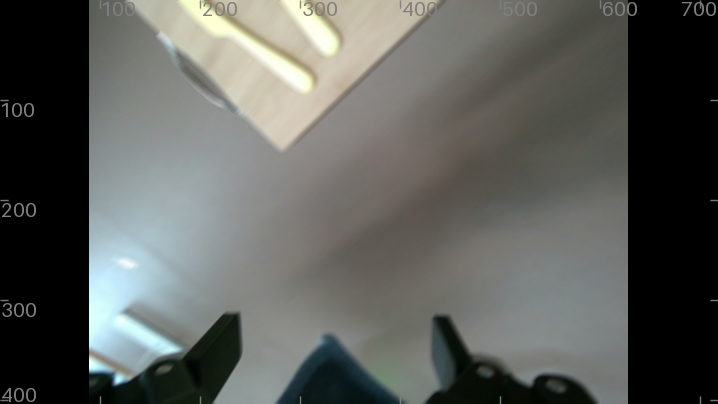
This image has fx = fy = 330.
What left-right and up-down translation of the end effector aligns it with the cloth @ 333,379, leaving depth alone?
Left: 0.2 centimeters; down: 1.9 centimeters
